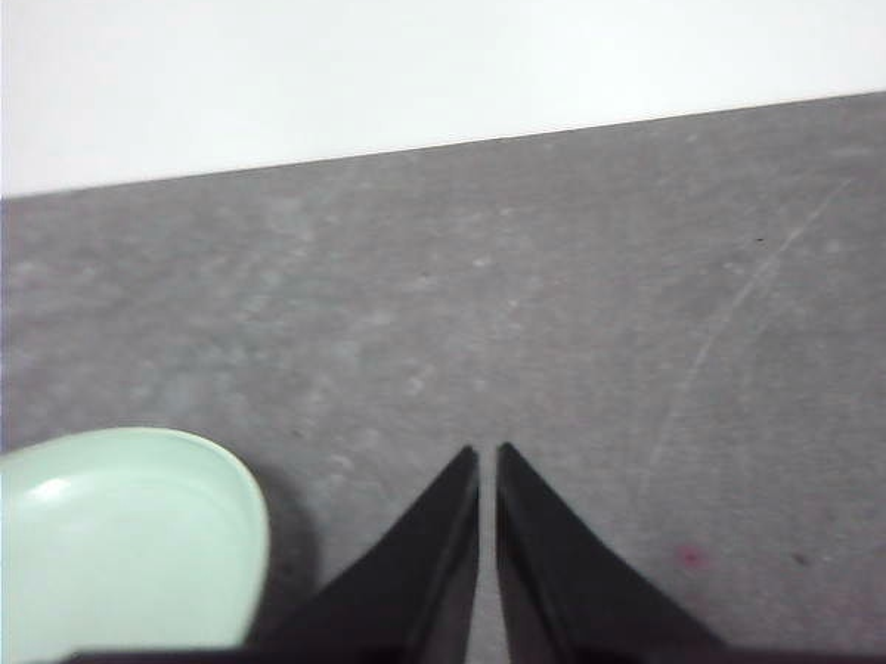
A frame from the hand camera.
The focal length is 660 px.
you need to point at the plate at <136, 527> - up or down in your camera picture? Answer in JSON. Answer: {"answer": "down"}
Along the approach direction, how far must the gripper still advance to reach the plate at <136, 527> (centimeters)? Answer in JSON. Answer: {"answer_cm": 13.9}
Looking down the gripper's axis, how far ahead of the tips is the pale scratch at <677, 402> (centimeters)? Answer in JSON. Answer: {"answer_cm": 17.9}
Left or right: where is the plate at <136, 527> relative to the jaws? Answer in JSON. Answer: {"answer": "left"}
